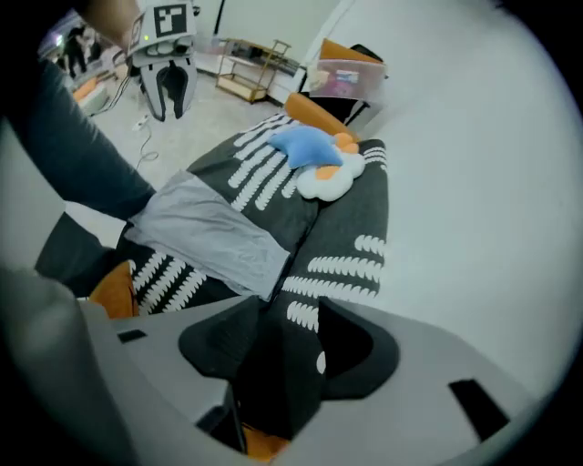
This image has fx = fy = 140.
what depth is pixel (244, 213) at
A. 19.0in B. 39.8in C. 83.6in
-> A.
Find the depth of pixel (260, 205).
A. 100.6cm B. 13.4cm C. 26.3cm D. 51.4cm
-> D.
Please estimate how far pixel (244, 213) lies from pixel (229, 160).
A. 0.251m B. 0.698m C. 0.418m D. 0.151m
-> A.
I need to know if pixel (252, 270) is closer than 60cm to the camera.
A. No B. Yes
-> B.
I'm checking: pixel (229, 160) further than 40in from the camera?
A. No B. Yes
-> A.
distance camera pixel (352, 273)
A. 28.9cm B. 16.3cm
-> A.
